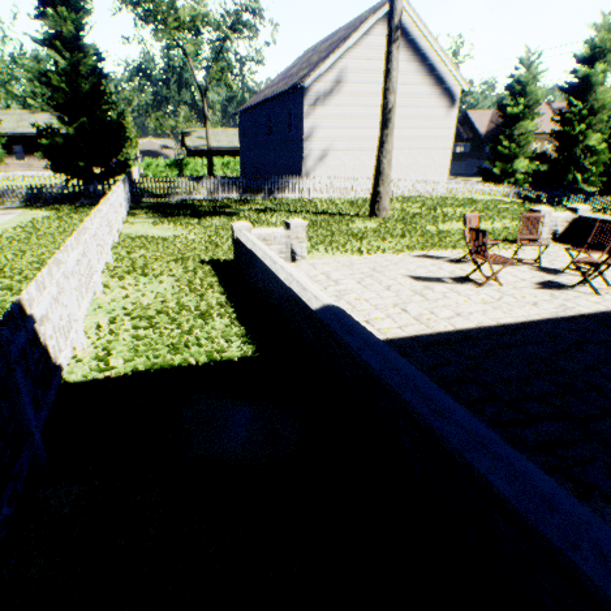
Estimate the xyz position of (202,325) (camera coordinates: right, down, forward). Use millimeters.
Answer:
(-1659, 326, 6557)

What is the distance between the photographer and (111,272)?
9439mm

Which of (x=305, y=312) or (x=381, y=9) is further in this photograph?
(x=381, y=9)

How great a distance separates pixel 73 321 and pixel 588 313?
26.9 feet

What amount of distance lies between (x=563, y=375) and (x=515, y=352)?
27.7 inches

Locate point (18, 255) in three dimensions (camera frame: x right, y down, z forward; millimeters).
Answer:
(-7893, -1348, 11050)

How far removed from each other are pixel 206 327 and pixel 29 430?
3340mm

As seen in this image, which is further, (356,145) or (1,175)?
(1,175)

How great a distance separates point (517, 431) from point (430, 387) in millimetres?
1548

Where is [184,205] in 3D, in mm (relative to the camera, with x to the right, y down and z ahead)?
(-6435, -5216, 22038)

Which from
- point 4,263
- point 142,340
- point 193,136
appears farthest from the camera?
point 193,136

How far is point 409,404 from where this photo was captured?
3213mm

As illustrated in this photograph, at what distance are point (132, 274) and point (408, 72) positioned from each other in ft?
77.5

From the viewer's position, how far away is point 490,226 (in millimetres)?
16276

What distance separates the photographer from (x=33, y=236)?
13606 mm

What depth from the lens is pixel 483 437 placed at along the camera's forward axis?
2721 millimetres

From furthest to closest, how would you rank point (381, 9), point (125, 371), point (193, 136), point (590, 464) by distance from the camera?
point (193, 136)
point (381, 9)
point (125, 371)
point (590, 464)

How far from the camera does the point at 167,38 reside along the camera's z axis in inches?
1478

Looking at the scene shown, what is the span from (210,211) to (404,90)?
15.3 metres

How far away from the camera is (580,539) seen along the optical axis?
2026mm

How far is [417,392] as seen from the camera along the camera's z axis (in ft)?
10.7

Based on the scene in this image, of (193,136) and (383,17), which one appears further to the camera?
(193,136)

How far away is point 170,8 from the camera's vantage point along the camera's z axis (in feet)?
123
